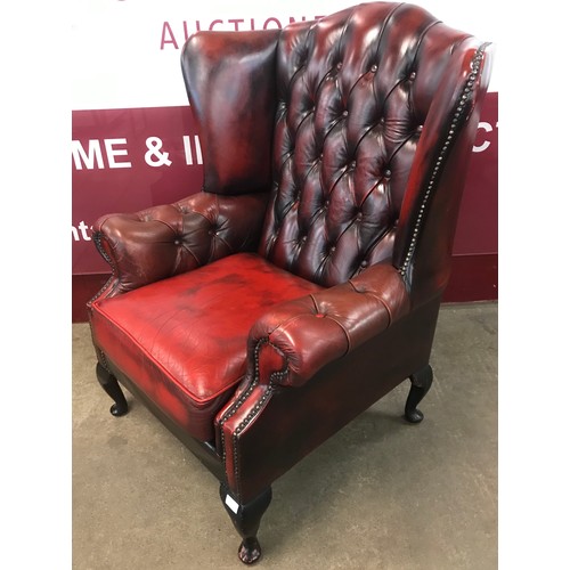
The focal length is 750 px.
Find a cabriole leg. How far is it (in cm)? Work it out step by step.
Location: (246, 521)
Edges: (222, 483), (252, 563)
Apparent size = √((252 - 222)² + (563 - 483)²) = 85 px
Actual size ≈ 18.1 cm
Distance from the camera = focal length × actual size / apparent size = 750 × 18.1 / 85 = 159.7 cm
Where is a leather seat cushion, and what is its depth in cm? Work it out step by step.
Location: (192, 333)
Edges: (128, 376), (285, 271)
Apparent size = √((285 - 128)² + (376 - 271)²) = 189 px
Actual size ≈ 42.3 cm
Distance from the camera = focal length × actual size / apparent size = 750 × 42.3 / 189 = 167.9 cm
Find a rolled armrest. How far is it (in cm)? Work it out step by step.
Location: (177, 236)
Edges: (104, 257), (263, 211)
Apparent size = √((263 - 104)² + (257 - 211)²) = 166 px
Actual size ≈ 42.6 cm
Distance from the camera = focal length × actual size / apparent size = 750 × 42.6 / 166 = 192.5 cm
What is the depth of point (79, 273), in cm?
240.0
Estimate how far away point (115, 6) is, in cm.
202.1
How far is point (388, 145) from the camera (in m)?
1.739
